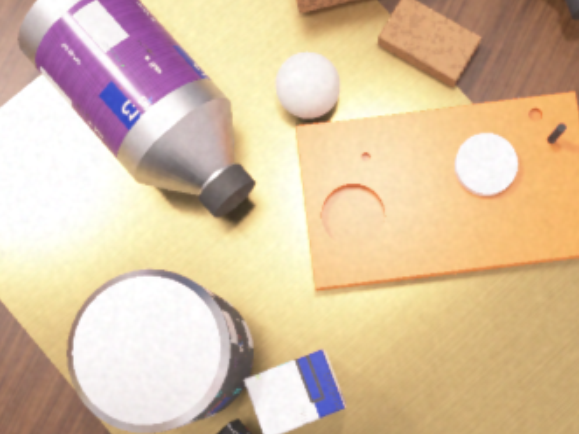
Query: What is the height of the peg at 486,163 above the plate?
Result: About 8 millimeters.
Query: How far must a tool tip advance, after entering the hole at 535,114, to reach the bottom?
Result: About 4 millimeters.
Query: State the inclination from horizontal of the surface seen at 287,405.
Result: About 0°.
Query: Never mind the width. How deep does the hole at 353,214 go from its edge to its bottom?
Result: About 7 millimeters.
